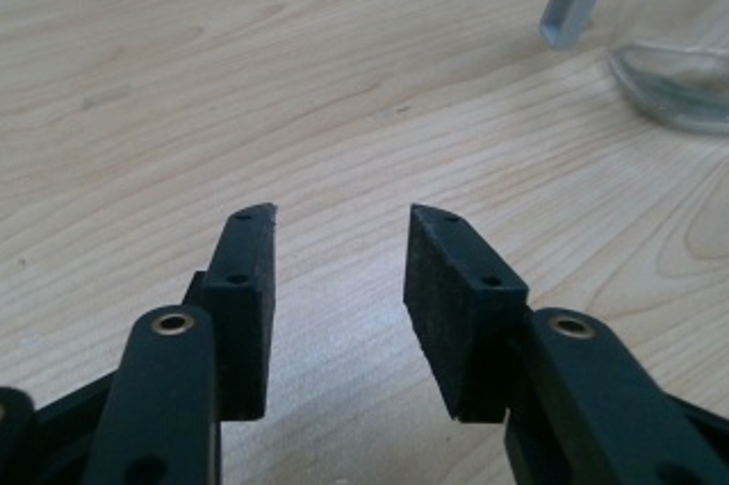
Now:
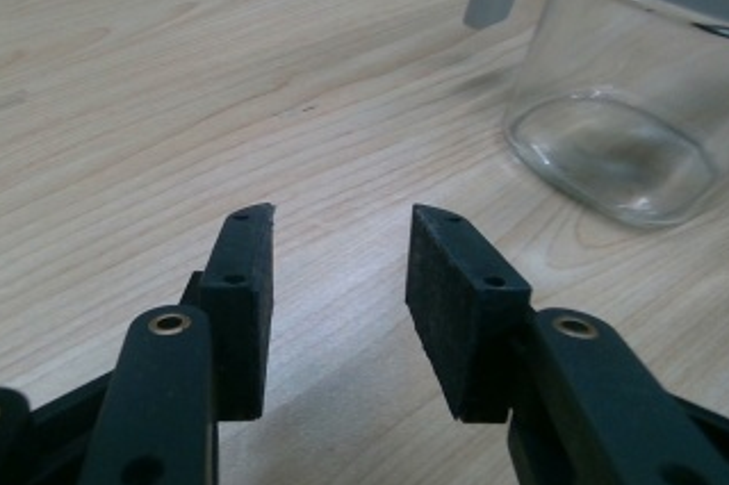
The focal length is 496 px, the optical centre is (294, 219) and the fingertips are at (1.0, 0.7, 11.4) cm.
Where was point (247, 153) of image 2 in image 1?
[344, 151]
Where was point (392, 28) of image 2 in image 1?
[482, 32]
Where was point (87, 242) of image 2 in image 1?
[196, 234]
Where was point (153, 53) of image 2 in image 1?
[247, 52]
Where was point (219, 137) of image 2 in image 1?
[317, 135]
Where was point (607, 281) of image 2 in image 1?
[723, 292]
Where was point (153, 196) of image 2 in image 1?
[256, 191]
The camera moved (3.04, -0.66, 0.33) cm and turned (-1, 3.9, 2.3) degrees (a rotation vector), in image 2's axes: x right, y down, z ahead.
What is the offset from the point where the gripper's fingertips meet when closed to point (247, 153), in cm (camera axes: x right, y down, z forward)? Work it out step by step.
In image 1: (344, 151)
Lens distortion: small
With the camera's turn undone = (344, 151) rotated by (1, -3.9, -2.3) degrees = (307, 141)
Shift in x = 307 - 247 = 60 px
Pixels from centre = 307 - 294 = 13 px
Depth = (focal length * move right - pixels from centre * move ahead) / shift = (496 * 3.04 - 13 * 0.33) / 60 = (1507.84 - 4.29) / 60 = 1503.55 / 60 = 25.1 cm
Right of the camera = (x - centre x) * depth / focal length = (247 - 294) * 25.1 / 496 = -2.4 cm
Down from the camera = (y - centre y) * depth / focal length = (153 - 219) * 25.1 / 496 = -3.3 cm
Offset = (right, down, depth) - fingertips = (-2.4, -3.3, 25.1) - (1.0, 0.7, 11.4) = (-3.4, -4.0, 13.7) cm
Is that point where the fingertips would close? no
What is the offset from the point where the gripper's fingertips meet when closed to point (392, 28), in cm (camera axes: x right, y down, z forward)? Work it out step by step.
In image 1: (482, 32)
Lens distortion: small
With the camera's turn undone = (482, 32) rotated by (1, -3.9, -2.3) degrees = (438, 20)
Shift in x = 438 - 392 = 46 px
Pixels from centre = 438 - 294 = 144 px
Depth = (focal length * move right - pixels from centre * move ahead) / shift = (496 * 3.04 - 144 * 0.33) / 46 = (1507.84 - 47.52) / 46 = 1460.32 / 46 = 31.7 cm
Right of the camera = (x - centre x) * depth / focal length = (392 - 294) * 31.7 / 496 = 6.3 cm
Down from the camera = (y - centre y) * depth / focal length = (28 - 219) * 31.7 / 496 = -12.2 cm
Offset = (right, down, depth) - fingertips = (6.3, -12.2, 31.7) - (1.0, 0.7, 11.4) = (5.3, -12.9, 20.3) cm
Is that point where the fingertips would close? no
